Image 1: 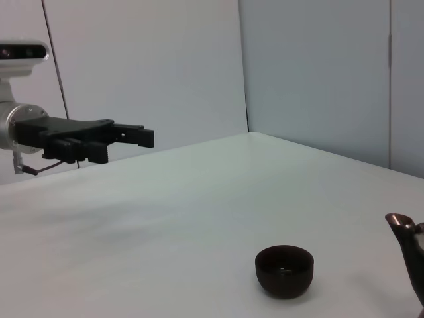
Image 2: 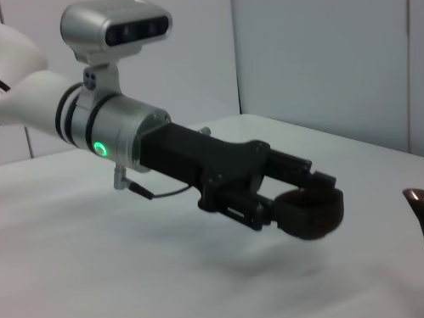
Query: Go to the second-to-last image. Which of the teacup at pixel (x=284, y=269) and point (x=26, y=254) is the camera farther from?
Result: Point (x=26, y=254)
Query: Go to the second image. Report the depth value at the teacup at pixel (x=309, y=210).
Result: Approx. 364mm
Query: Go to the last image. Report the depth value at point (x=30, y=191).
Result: Approx. 692mm
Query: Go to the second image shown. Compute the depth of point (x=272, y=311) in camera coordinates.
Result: Approx. 374mm
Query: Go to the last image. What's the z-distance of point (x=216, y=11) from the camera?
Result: Approx. 948mm
